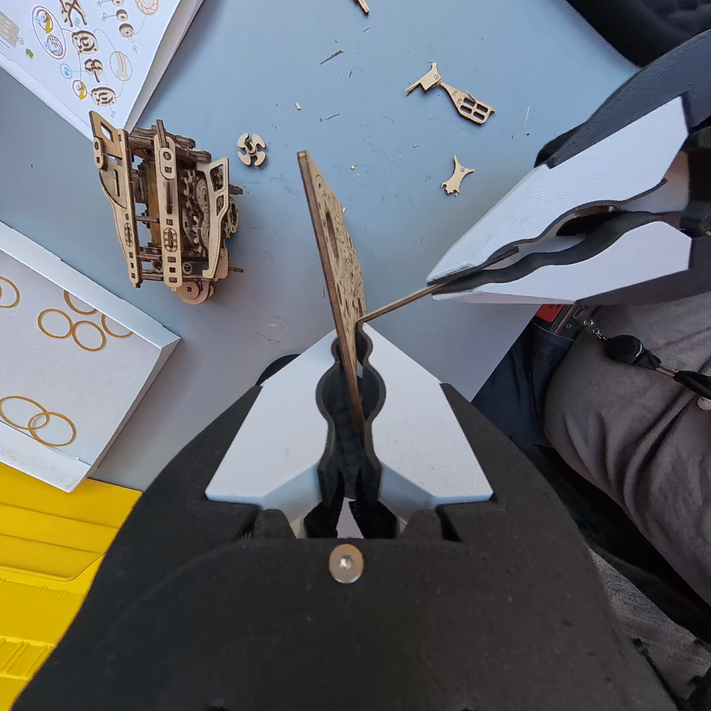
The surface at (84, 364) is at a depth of 279 mm.
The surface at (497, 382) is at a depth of 457 mm.
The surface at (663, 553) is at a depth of 324 mm.
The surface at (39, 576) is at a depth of 228 mm.
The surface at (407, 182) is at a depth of 244 mm.
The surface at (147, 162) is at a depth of 181 mm.
